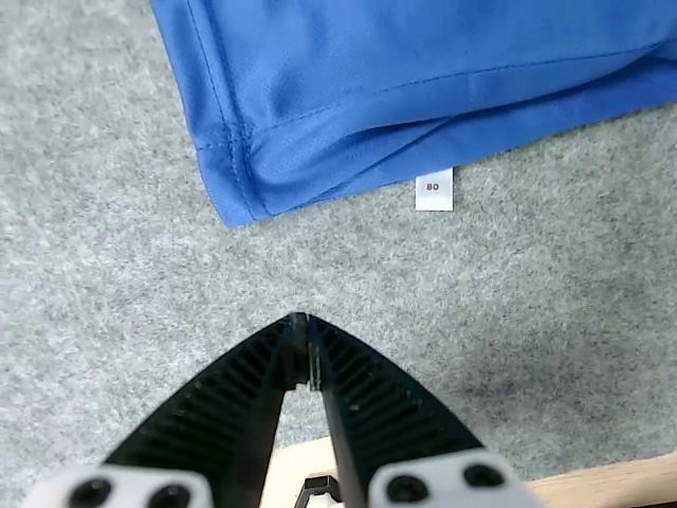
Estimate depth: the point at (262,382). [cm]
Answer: About 10.2 centimetres.
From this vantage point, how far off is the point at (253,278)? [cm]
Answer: About 20.5 centimetres.
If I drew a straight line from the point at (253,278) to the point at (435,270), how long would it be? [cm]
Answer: About 7.7 centimetres.
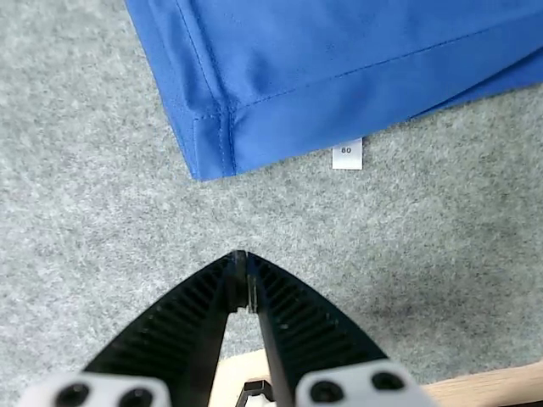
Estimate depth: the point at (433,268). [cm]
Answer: About 21.0 centimetres.
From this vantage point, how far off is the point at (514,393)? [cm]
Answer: About 24.0 centimetres.
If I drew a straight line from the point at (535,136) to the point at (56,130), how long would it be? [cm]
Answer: About 23.2 centimetres.
